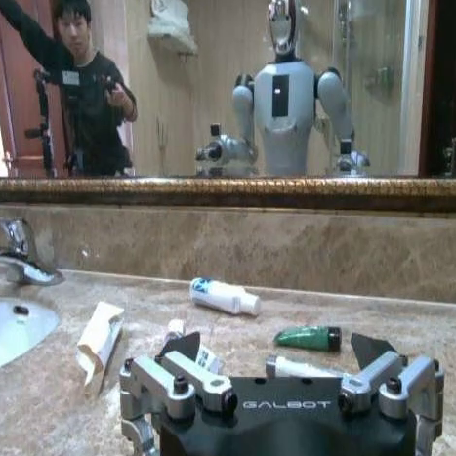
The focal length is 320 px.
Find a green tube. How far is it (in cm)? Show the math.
Pixel: (322, 339)
Edge pixels: (277, 335), (340, 340)
Size in pixels = √((340 − 277)² + (340 − 335)²) = 63 px
Physical size ≈ 9.2 cm
Distance from the camera = focal length × physical size ÷ size in pixels = 320 × 9.2 ÷ 63 = 46.7 cm
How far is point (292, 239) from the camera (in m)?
0.621
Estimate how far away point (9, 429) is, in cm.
35.4
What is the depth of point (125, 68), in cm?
216.1
